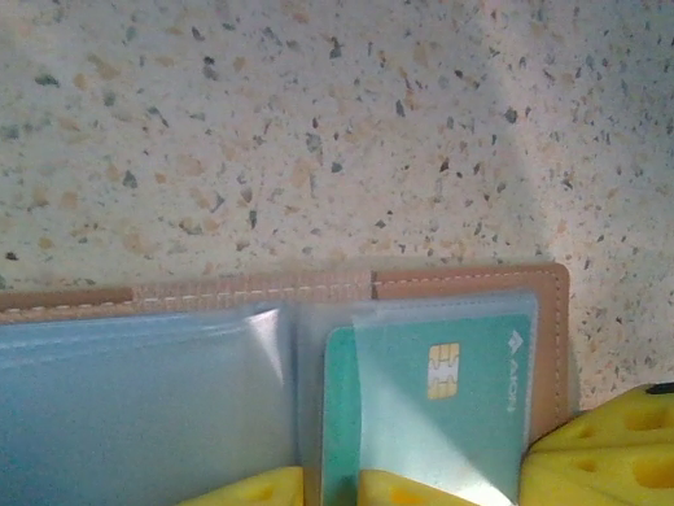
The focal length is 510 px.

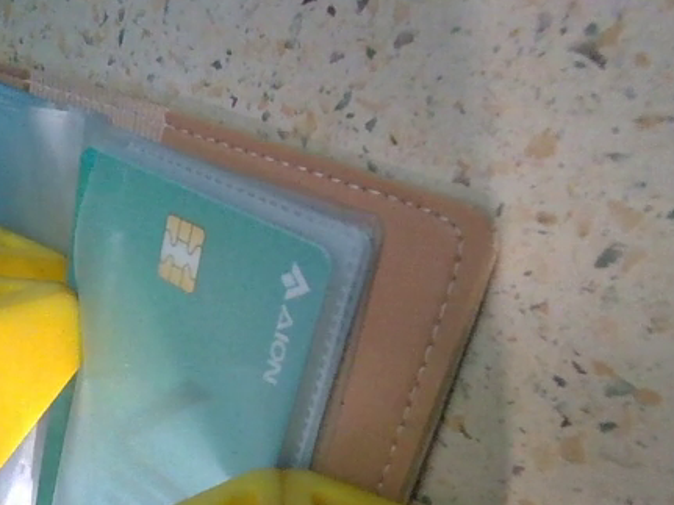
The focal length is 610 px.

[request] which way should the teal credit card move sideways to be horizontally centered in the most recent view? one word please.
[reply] right
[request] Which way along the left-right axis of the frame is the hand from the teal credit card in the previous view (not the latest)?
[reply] left
